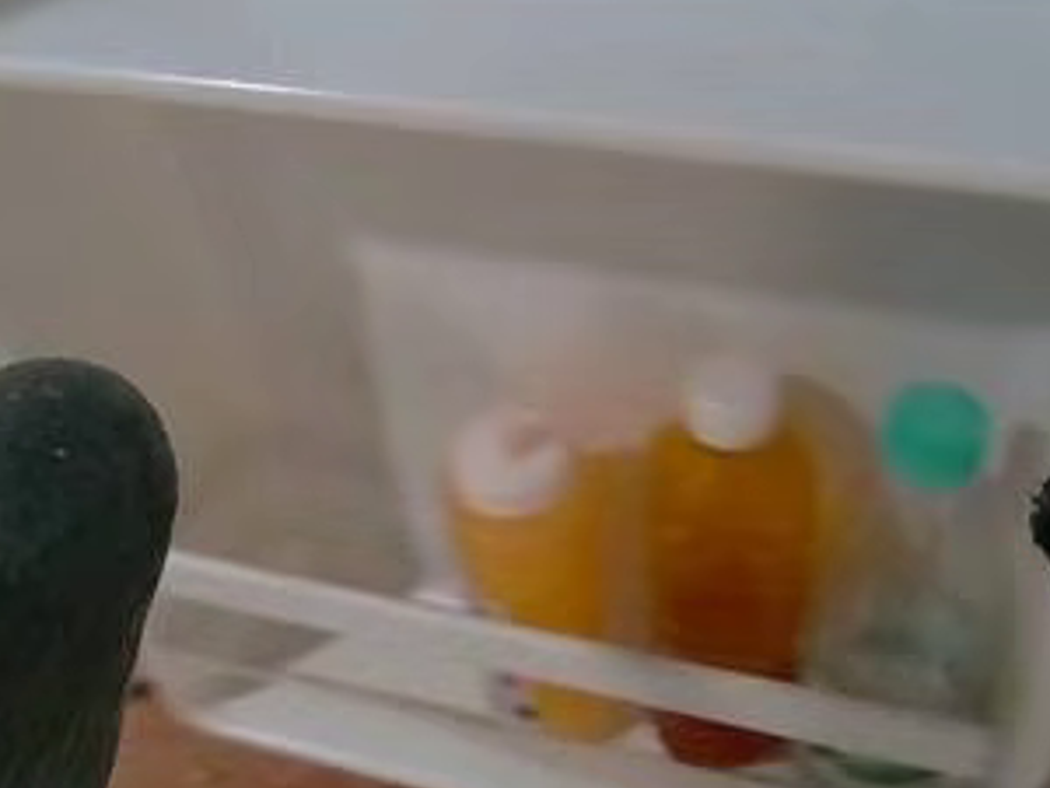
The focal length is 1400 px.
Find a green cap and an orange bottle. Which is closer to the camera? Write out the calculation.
Green cap: pixel (936, 432), depth: about 38.4 cm
Orange bottle: pixel (733, 520), depth: about 43.3 cm
Comparison: 38.4 < 43.3
Closer: green cap
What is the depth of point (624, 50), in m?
0.308
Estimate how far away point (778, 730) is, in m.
0.451
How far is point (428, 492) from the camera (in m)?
0.550
